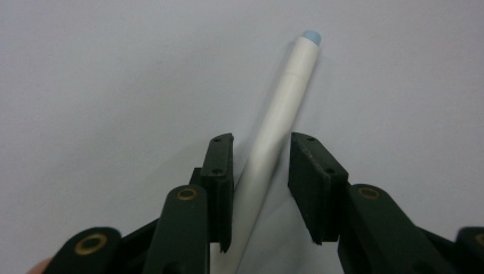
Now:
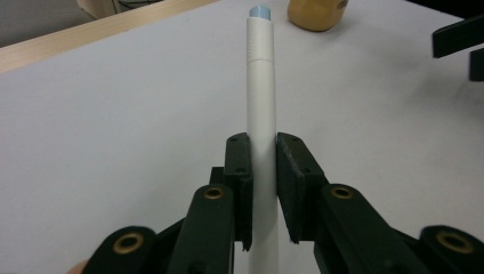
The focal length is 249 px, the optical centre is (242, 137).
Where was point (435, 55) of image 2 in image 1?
out of view
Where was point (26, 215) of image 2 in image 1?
[191, 27]
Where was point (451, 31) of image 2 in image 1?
moved
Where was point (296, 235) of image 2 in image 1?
on the gripper
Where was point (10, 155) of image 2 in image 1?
out of view
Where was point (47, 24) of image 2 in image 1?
out of view
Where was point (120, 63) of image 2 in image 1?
out of view
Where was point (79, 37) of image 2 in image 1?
out of view
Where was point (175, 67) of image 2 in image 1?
out of view
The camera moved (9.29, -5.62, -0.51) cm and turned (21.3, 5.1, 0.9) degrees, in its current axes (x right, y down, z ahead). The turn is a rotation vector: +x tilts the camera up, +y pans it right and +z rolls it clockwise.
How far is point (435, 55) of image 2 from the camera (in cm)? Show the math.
Same point in image 1: out of view, so can't triangulate
Depth: about 22.8 cm
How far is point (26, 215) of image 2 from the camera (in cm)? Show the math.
Same point in image 1: (191, 27)
Lens distortion: small
With the camera's turn undone = (191, 27) rotated by (-21.3, -5.1, -0.9) degrees = (172, 126)
Disparity in x = 172 - 26 = 146 px
Pixels from centre = 172 - 242 = -70 px
Depth = (focal length * move right - pixels from centre * move ahead) / disparity = (249 * 9.29 - (-70) * (-0.51)) / 146 = (2313.21 - 35.7) / 146 = 2277.51 / 146 = 15.6 cm
